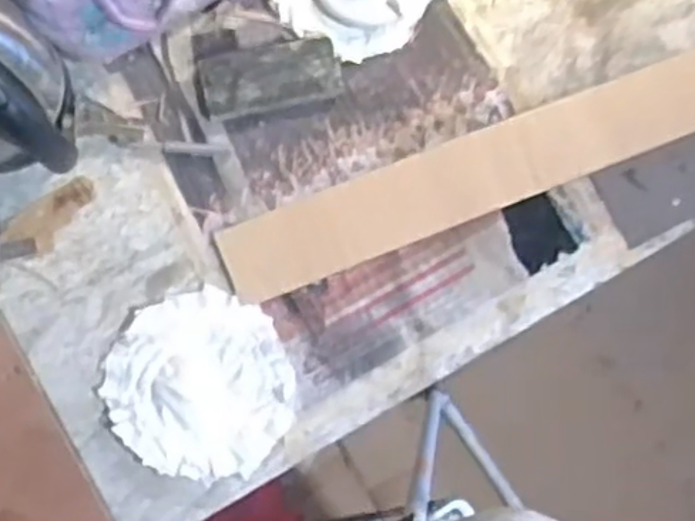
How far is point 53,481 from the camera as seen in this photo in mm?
836

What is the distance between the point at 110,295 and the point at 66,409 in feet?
0.39

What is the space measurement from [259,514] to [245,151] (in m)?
1.03

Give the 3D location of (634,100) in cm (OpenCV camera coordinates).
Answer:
(30.1, -16.8, 91.7)

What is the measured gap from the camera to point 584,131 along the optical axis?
91.3 cm

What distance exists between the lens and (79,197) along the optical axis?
0.87 m

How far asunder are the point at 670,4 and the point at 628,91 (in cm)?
10.9

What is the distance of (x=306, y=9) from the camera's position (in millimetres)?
894

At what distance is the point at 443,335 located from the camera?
88.3 cm

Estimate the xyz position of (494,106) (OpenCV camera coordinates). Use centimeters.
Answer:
(15.4, -16.2, 91.3)

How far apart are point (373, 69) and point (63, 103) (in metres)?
0.32

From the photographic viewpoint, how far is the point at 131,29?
84.9 centimetres

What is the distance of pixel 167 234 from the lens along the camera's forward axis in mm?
876

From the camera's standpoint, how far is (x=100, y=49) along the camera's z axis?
879mm

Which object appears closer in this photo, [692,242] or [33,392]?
[33,392]

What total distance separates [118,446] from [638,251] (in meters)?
0.56

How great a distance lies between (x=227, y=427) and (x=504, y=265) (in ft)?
1.07

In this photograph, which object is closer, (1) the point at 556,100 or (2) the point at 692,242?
(1) the point at 556,100

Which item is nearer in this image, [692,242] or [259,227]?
[259,227]

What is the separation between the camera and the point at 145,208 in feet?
2.88

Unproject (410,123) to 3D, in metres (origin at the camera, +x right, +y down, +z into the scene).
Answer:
(0.065, -0.143, 0.901)
